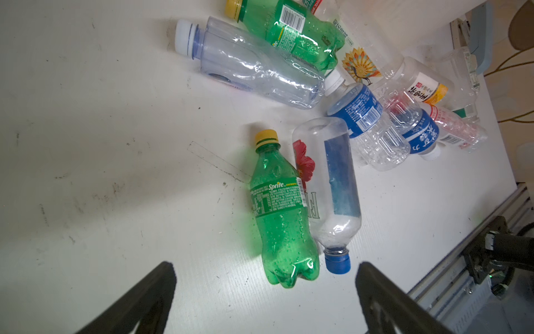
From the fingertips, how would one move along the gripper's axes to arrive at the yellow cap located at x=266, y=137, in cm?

0.2 centimetres to the right, 1.6 centimetres up, 15.8 centimetres forward

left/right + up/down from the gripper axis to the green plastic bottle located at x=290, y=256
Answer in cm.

2.5 centimetres to the right, 6.6 centimetres down

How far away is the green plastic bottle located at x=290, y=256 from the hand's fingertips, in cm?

9.5 centimetres

